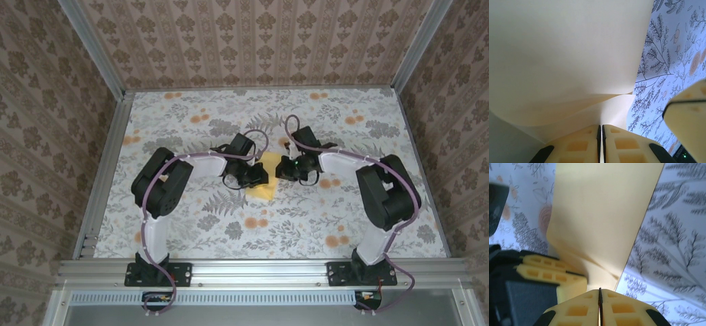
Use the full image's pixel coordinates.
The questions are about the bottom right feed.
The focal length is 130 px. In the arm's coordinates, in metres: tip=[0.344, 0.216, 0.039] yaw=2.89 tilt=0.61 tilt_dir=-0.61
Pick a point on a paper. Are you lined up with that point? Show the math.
Paper: pixel (604, 214)
Spot straight below the gripper: (617, 278)
Gap right in the picture ≈ -0.012 m
Gap up in the picture ≈ 0.055 m
Picture right, in the arm's axes = (cos(yaw), sin(yaw)) = (cos(2.89), sin(2.89)) = (-0.969, 0.249)
Picture up, in the arm's axes = (-sin(yaw), cos(yaw)) = (-0.249, -0.969)
Move = gap right · picture right + gap up · picture up = -0.012 · (-0.969, 0.249) + 0.055 · (-0.249, -0.969) = (-0.002, -0.056) m
New position = tip + move = (0.344, 0.216) + (-0.002, -0.056) = (0.342, 0.160) m
Length of the move = √((-0.002)² + (-0.056)²) = 0.056 m
Lined up (within 0.02 m)? 0.056 ≥ 0.02, so no
